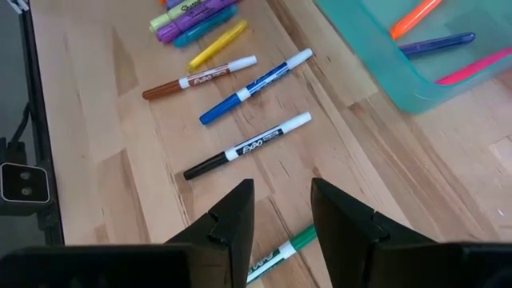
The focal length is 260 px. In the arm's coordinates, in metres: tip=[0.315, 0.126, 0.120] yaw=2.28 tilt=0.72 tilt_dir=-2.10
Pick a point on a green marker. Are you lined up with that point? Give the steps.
Green marker: pixel (292, 246)
Where the gripper would land, going straight down: (314, 209)
Offset right in the image ≈ -0.018 m
Offset up in the image ≈ -0.030 m
Image right, in the arm's axes = (cos(yaw), sin(yaw)) = (cos(2.28), sin(2.28)) = (-0.651, 0.759)
Image up, in the arm's axes = (-sin(yaw), cos(yaw)) = (-0.759, -0.651)
Move = offset right × image right + offset up × image up = -0.018 × (-0.651, 0.759) + (-0.030) × (-0.759, -0.651) = (0.034, 0.006) m
New position = tip + move = (0.315, 0.126) + (0.034, 0.006) = (0.349, 0.132) m
Length of the move = √(0.034² + 0.006²) = 0.035 m
Lined up (within 0.02 m)? 0.035 ≥ 0.02, so no
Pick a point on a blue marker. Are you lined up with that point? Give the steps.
Blue marker: pixel (237, 98)
Where the gripper would land, going straight down: (314, 209)
Offset right in the image ≈ -0.068 m
Offset up in the image ≈ 0.111 m
Image right, in the arm's axes = (cos(yaw), sin(yaw)) = (cos(2.28), sin(2.28)) = (-0.651, 0.759)
Image up, in the arm's axes = (-sin(yaw), cos(yaw)) = (-0.759, -0.651)
Move = offset right × image right + offset up × image up = -0.068 × (-0.651, 0.759) + 0.111 × (-0.759, -0.651) = (-0.040, -0.124) m
New position = tip + move = (0.315, 0.126) + (-0.040, -0.124) = (0.275, 0.002) m
Length of the move = √((-0.040)² + (-0.124)²) = 0.130 m
Lined up (within 0.02 m)? 0.130 ≥ 0.02, so no
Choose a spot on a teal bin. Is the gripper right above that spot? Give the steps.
Teal bin: pixel (363, 18)
Where the gripper would land, going straight down: (314, 209)
Offset right in the image ≈ 0.055 m
Offset up in the image ≈ 0.145 m
Image right, in the arm's axes = (cos(yaw), sin(yaw)) = (cos(2.28), sin(2.28)) = (-0.651, 0.759)
Image up, in the arm's axes = (-sin(yaw), cos(yaw)) = (-0.759, -0.651)
Move = offset right × image right + offset up × image up = 0.055 × (-0.651, 0.759) + 0.145 × (-0.759, -0.651) = (-0.146, -0.053) m
New position = tip + move = (0.315, 0.126) + (-0.146, -0.053) = (0.169, 0.073) m
Length of the move = √((-0.146)² + (-0.053)²) = 0.155 m
Lined up (within 0.02 m)? 0.155 ≥ 0.02, so no
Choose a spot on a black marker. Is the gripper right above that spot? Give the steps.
Black marker: pixel (226, 156)
Where the gripper would land, going straight down: (314, 209)
Offset right in the image ≈ -0.078 m
Offset up in the image ≈ 0.051 m
Image right, in the arm's axes = (cos(yaw), sin(yaw)) = (cos(2.28), sin(2.28)) = (-0.651, 0.759)
Image up, in the arm's axes = (-sin(yaw), cos(yaw)) = (-0.759, -0.651)
Move = offset right × image right + offset up × image up = -0.078 × (-0.651, 0.759) + 0.051 × (-0.759, -0.651) = (0.012, -0.092) m
New position = tip + move = (0.315, 0.126) + (0.012, -0.092) = (0.327, 0.034) m
Length of the move = √(0.012² + (-0.092)²) = 0.093 m
Lined up (within 0.02 m)? 0.093 ≥ 0.02, so no
